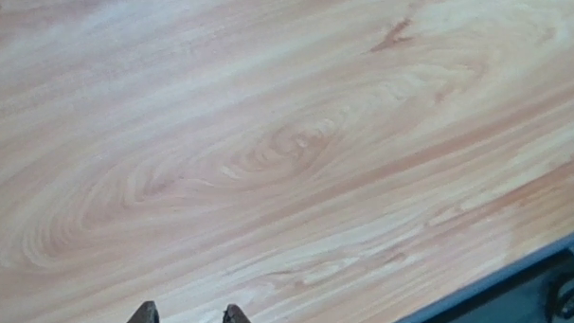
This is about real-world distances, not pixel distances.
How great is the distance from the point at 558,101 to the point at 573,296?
0.184 m

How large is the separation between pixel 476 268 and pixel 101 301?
27.3 cm

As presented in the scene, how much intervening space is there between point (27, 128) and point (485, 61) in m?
0.247

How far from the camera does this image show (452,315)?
1.522 ft

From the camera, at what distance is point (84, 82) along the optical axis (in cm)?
24.5

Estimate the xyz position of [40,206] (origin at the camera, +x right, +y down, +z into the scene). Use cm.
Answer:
(-10.7, 1.9, 25.5)

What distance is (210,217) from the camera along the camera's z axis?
307 mm

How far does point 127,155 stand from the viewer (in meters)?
0.268

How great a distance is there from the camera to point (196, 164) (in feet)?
0.948

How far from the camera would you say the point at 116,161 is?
0.872 feet

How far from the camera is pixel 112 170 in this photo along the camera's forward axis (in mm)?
266

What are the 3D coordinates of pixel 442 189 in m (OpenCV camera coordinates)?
(0.093, 0.018, 0.392)

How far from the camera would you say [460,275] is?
1.452 feet

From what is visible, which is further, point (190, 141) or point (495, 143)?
point (495, 143)

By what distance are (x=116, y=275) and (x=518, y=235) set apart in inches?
11.66

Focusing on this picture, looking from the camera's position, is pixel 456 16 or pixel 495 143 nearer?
pixel 456 16

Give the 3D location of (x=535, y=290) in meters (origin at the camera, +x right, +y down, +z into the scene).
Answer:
(0.190, 0.101, 0.498)

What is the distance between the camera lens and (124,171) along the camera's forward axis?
0.270 meters

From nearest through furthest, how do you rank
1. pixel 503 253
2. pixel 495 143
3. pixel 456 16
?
pixel 456 16 < pixel 495 143 < pixel 503 253

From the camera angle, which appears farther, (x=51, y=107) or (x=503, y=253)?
(x=503, y=253)

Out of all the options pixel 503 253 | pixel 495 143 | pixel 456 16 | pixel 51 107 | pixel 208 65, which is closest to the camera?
pixel 51 107

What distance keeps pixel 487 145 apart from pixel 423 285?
0.101 metres

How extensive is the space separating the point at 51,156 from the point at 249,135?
95 millimetres
